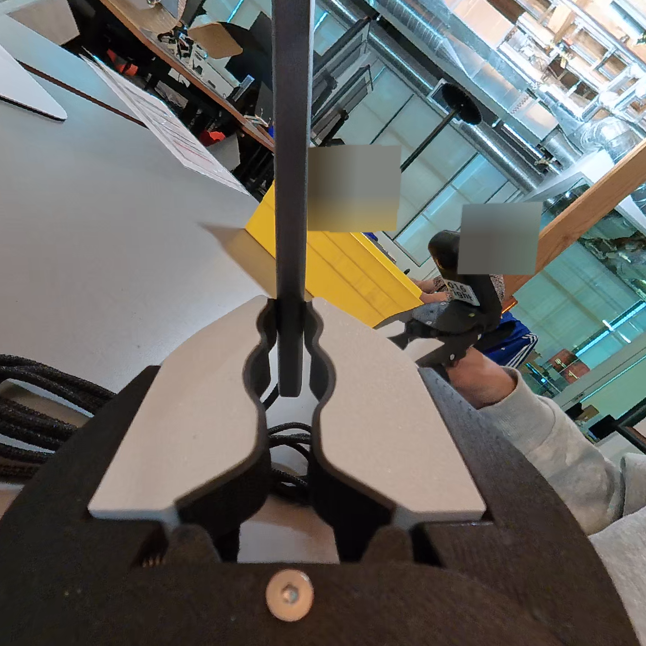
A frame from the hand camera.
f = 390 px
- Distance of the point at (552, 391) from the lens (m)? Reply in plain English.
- In this image, the depth of the point at (552, 391) is roughly 5.19m.
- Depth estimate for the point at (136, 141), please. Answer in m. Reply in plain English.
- Looking through the camera, the point at (136, 141) is about 0.50m away.
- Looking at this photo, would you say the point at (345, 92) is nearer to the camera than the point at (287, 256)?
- no
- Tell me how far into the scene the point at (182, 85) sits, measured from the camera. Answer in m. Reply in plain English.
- In this image, the depth of the point at (182, 85) is roughly 2.43m.
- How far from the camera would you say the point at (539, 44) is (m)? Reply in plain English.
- Judging by eye, the point at (539, 44) is 3.96m from the camera.
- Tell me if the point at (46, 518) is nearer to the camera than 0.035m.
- no
